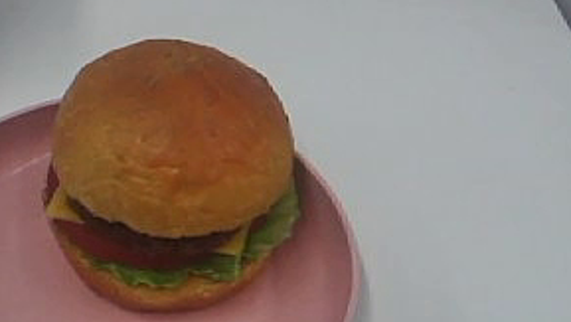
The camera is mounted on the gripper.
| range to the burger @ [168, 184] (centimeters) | 39 |
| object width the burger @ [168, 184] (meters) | 0.11 |
